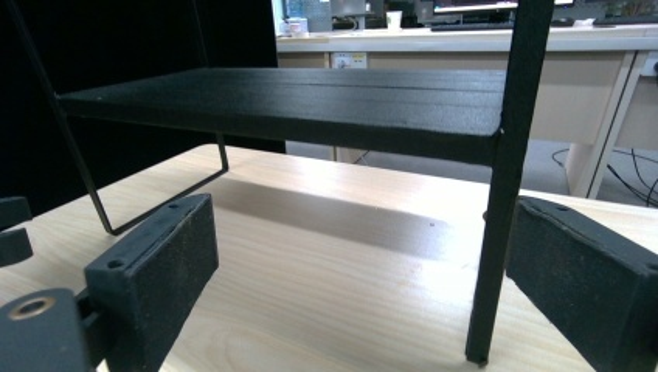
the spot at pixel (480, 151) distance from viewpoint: 138 millimetres
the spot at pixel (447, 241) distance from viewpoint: 301 millimetres
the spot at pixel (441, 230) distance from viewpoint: 316 millimetres
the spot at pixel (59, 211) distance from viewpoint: 388 millimetres
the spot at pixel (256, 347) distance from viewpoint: 215 millimetres
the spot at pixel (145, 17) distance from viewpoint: 1212 millimetres
